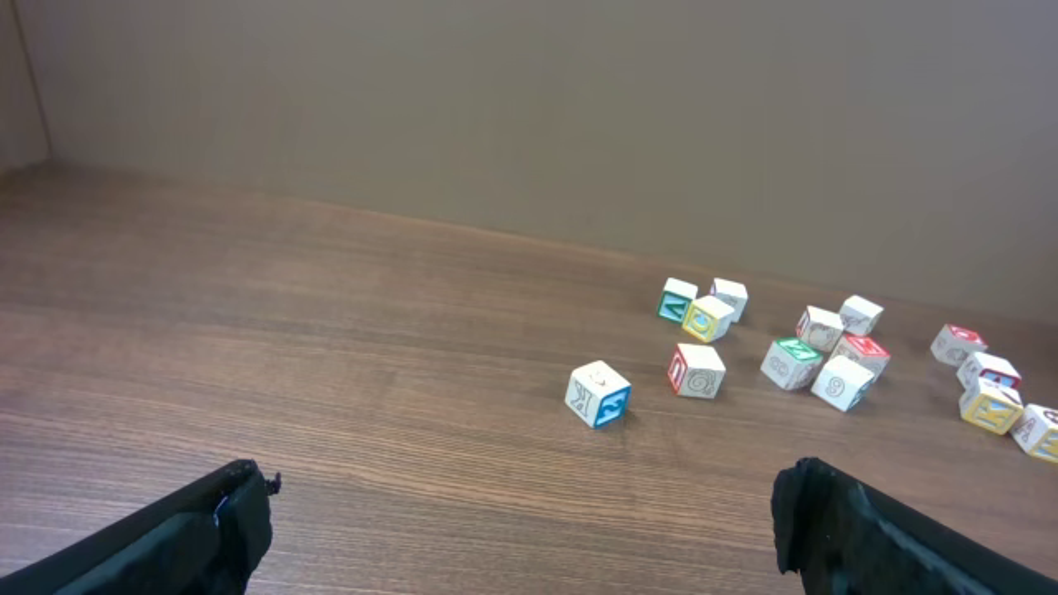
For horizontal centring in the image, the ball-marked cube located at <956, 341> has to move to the left.
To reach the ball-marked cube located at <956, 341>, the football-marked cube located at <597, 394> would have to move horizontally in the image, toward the right.
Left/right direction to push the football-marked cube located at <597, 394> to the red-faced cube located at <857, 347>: right.
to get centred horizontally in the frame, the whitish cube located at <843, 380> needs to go left.
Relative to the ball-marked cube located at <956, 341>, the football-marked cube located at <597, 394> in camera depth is closer.
